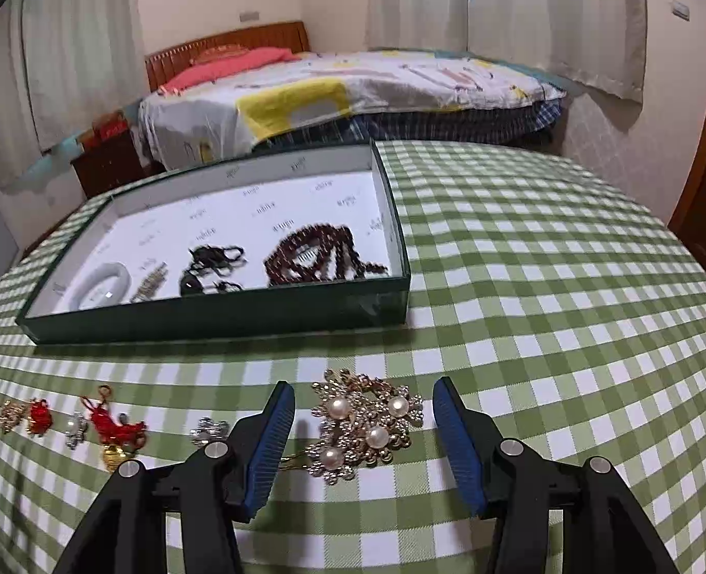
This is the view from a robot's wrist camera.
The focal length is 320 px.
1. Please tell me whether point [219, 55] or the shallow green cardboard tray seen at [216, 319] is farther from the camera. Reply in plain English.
From the camera's viewpoint, the farther of point [219, 55] and the shallow green cardboard tray seen at [216, 319] is point [219, 55].
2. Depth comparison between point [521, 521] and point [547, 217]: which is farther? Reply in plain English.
Of point [521, 521] and point [547, 217], the more distant from the viewpoint is point [547, 217].
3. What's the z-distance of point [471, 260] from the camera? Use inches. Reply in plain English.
In camera coordinates, point [471, 260] has a depth of 8.0 inches.
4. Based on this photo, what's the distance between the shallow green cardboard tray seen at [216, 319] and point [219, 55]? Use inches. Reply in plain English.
A straight line from the shallow green cardboard tray seen at [216, 319] to point [219, 55] would be 90.7 inches long.
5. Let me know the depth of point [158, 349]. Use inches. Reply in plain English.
In this image, the depth of point [158, 349] is roughly 6.6 inches.
